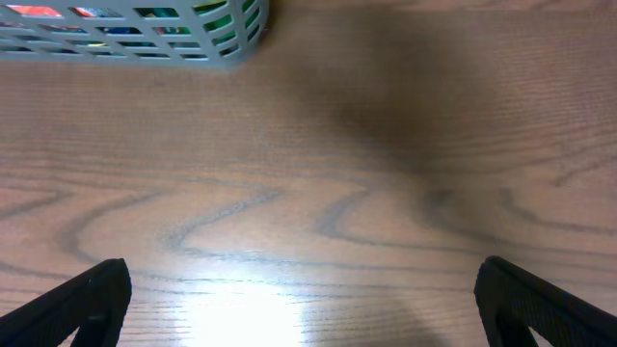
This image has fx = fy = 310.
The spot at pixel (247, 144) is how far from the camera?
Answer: It's about 29.8cm away.
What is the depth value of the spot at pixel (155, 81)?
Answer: 30.3cm.
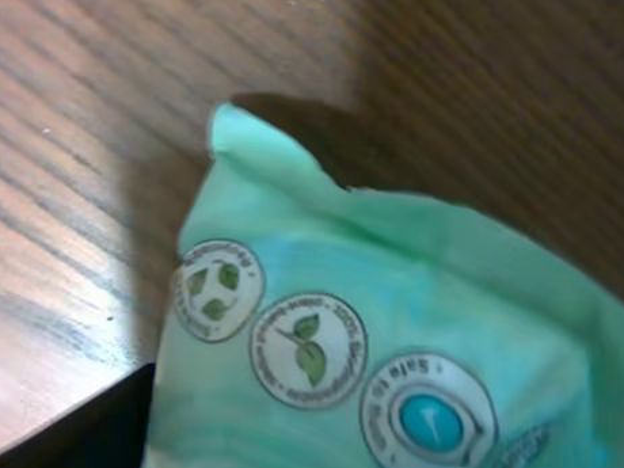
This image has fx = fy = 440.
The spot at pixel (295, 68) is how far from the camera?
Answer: It's about 8.1cm away.
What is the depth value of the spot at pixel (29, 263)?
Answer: 9.2cm.
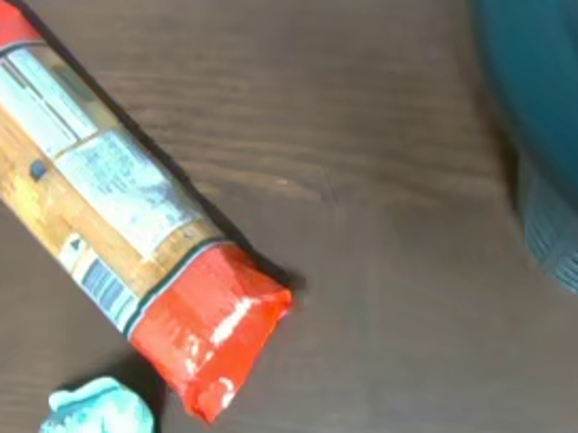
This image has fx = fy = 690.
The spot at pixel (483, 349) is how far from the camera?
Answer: It's about 38.7cm away.
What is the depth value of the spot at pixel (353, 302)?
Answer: 40.7cm.
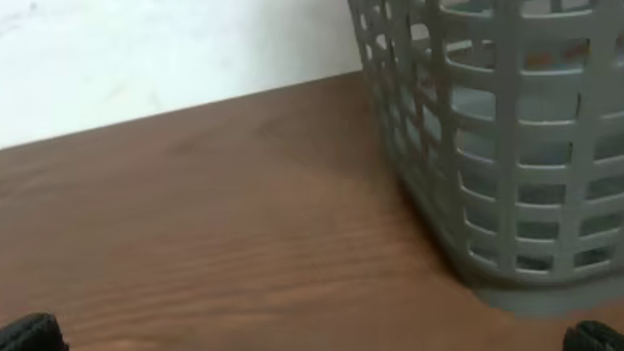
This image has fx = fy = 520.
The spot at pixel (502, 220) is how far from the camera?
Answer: It's about 24.6cm away.
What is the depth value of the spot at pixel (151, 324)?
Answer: 33.3cm.
